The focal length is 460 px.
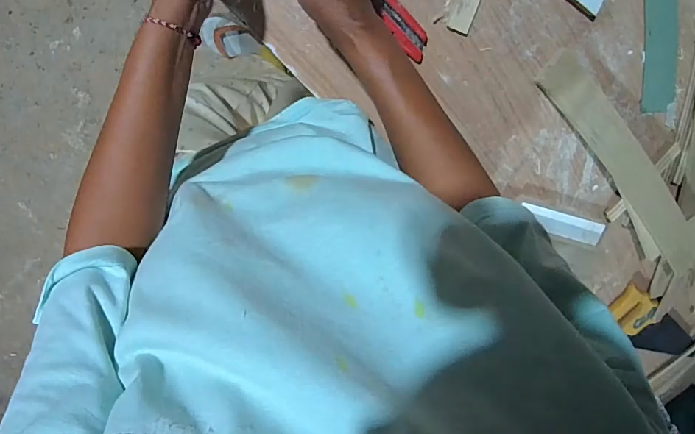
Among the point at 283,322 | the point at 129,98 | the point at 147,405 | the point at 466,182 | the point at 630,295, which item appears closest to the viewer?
the point at 147,405

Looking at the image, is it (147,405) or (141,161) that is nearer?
(147,405)

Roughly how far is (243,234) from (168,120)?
111mm

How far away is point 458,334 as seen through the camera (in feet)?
0.718

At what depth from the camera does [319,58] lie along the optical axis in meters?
0.443

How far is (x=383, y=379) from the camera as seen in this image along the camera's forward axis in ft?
0.652

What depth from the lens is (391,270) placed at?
245 mm

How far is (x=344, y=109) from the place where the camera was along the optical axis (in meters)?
0.444

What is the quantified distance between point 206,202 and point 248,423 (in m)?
0.152

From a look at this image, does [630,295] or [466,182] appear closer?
[466,182]

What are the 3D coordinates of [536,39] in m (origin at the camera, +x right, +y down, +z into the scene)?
(0.220, -0.189, 0.450)

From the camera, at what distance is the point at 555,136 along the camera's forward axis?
506mm

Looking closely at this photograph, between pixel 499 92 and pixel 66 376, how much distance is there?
47.8cm

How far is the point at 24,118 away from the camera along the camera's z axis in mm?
1150

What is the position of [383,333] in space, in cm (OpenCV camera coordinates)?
(1.9, 5.9, 22.5)

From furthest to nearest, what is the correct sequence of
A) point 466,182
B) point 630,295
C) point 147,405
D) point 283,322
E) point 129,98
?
point 630,295 → point 466,182 → point 129,98 → point 283,322 → point 147,405

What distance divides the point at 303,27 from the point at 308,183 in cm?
21.5

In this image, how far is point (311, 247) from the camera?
26.0cm

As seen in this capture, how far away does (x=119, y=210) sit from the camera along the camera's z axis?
10.81 inches

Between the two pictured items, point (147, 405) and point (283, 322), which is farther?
point (283, 322)

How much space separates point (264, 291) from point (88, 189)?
153mm

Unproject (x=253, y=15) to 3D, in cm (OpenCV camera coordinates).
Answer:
(-9.0, -20.2, 41.5)

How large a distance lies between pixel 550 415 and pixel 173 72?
0.314 m
